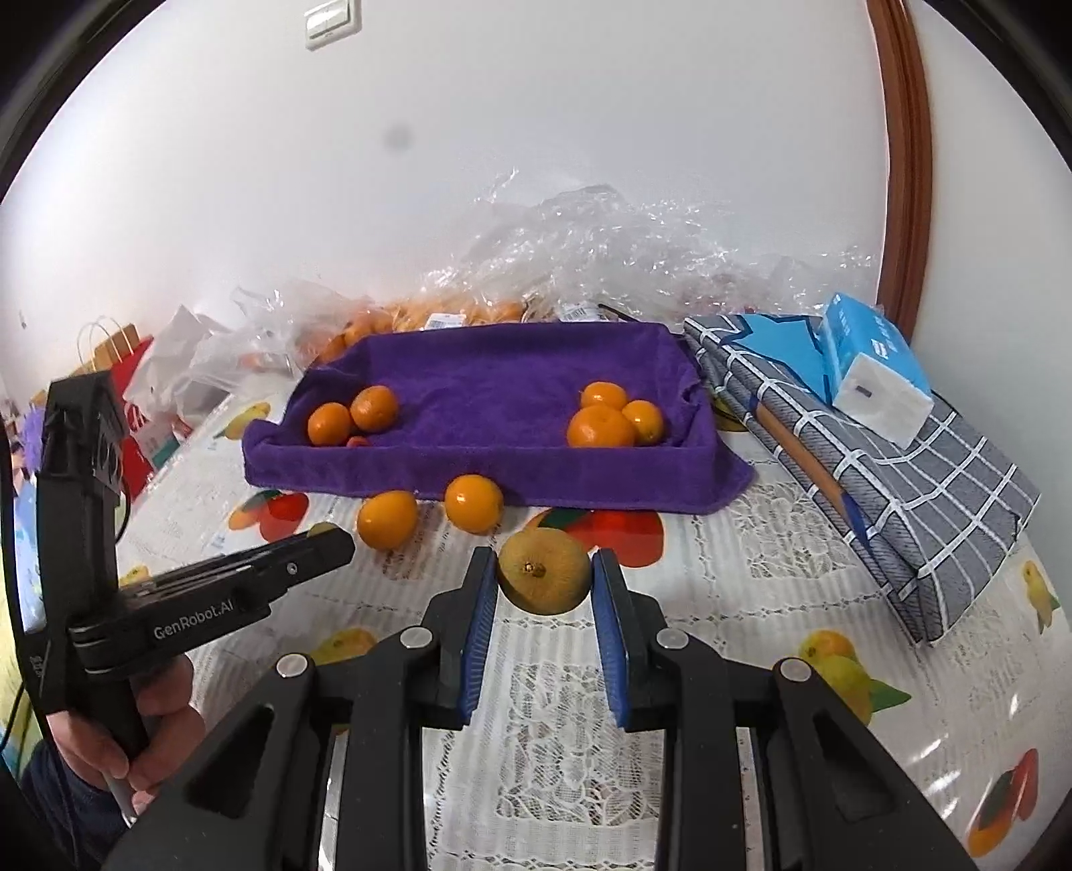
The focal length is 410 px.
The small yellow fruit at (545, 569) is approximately 26 mm in width.
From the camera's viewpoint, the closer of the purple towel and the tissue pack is the tissue pack.
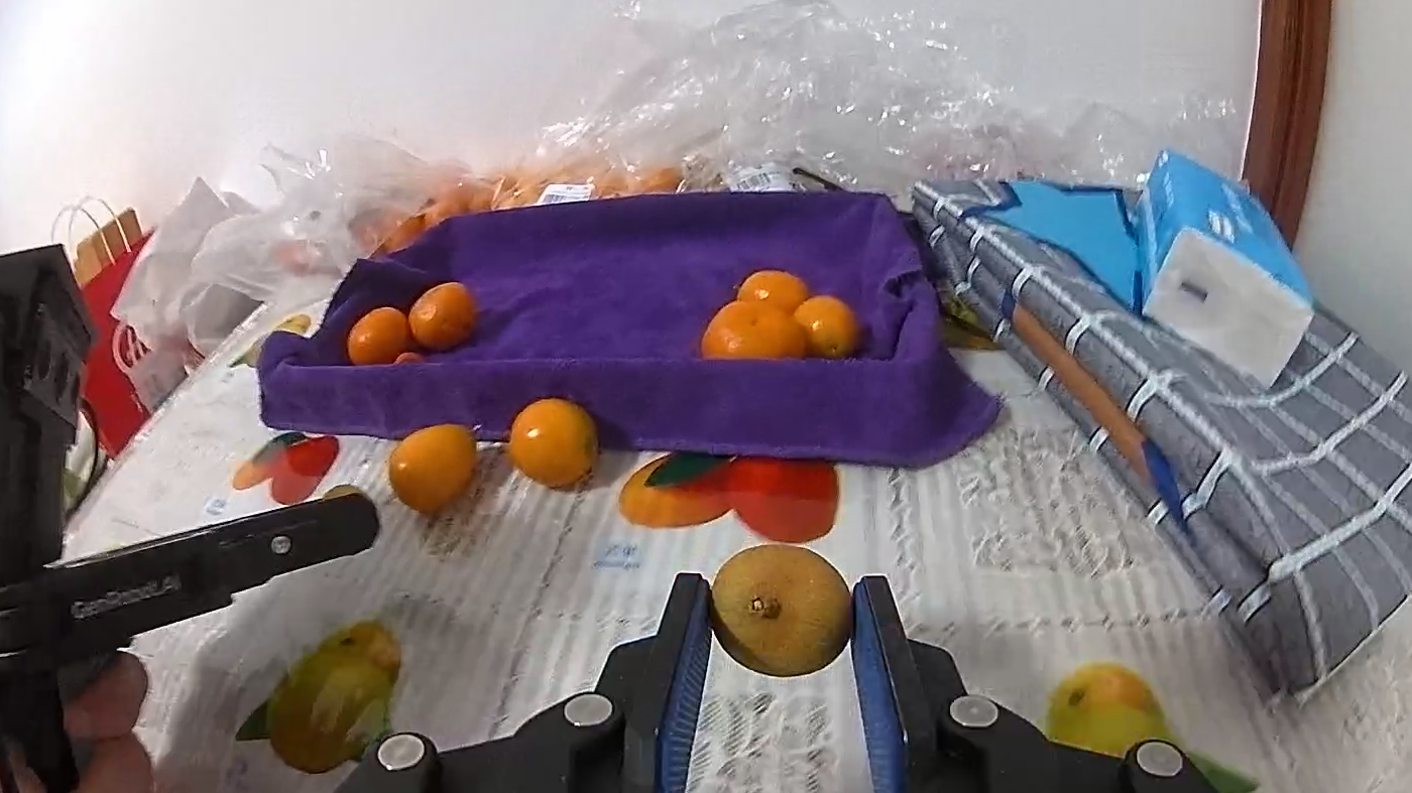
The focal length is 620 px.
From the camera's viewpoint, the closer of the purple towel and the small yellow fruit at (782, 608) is the small yellow fruit.
